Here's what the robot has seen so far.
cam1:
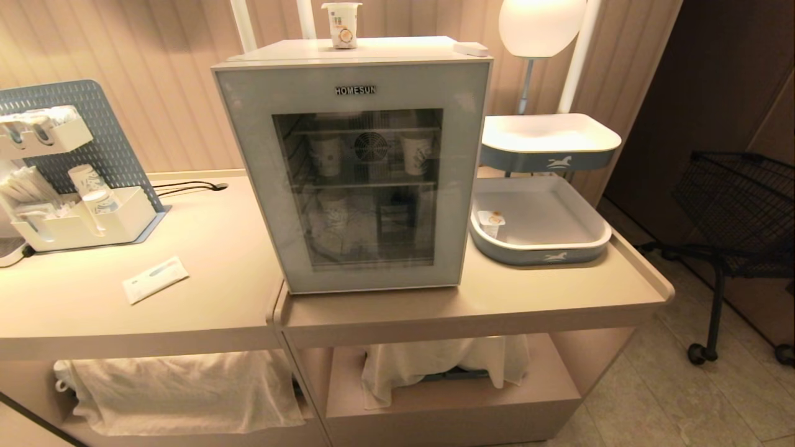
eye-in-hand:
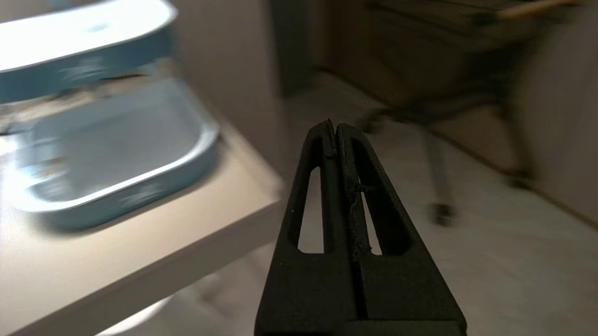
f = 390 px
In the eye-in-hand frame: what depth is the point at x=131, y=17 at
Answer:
67.4 centimeters
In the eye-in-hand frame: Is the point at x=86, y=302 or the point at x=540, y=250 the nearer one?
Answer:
the point at x=86, y=302
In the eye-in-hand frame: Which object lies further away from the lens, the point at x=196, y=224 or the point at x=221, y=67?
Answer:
the point at x=221, y=67
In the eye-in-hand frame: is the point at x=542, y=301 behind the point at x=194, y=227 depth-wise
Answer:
yes
